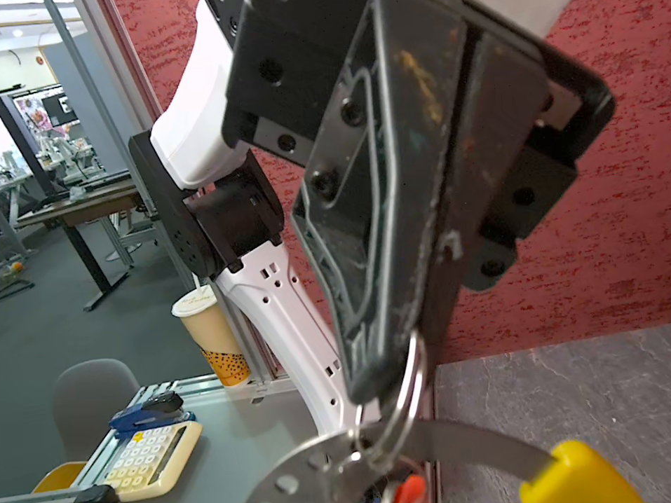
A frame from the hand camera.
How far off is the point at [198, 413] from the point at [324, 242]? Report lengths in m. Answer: 0.792 m
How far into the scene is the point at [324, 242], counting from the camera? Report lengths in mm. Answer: 119 mm
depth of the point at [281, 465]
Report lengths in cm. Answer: 9.8 cm
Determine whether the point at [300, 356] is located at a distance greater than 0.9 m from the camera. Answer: no
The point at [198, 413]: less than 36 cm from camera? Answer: no
